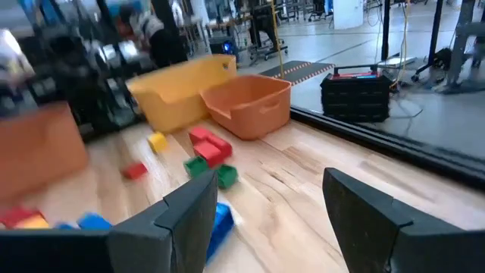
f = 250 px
If you slide a card upward over the picture from the bottom, which of the slanted blue block at (92, 221) or the green block at (195, 165) disappears sooner? Format: JSON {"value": "the slanted blue block"}
If the slanted blue block at (92, 221) were shoved sideways into the green block at (195, 165), which side of the slanted blue block at (92, 221) would take the hit, left or right, as the camera sees it? Format: JSON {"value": "right"}
Which way must the camera pan, left or right, for the slanted blue block at (92, 221) to leave the frame without ever passing the middle? Format: JSON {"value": "right"}
Starting from the middle of the photo, should the arm slide left or right to avoid the red block at (135, 171)? Format: JSON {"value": "right"}
If a tool sits on the left side of the red block at (135, 171) in the camera's view and pushes it sideways, will the red block at (135, 171) move away from the gripper? Format: JSON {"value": "no"}
If you spun the picture half a turn, which of the green block at (195, 165) or the slanted blue block at (92, 221) would sit higher in the frame? Format: JSON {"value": "the slanted blue block"}
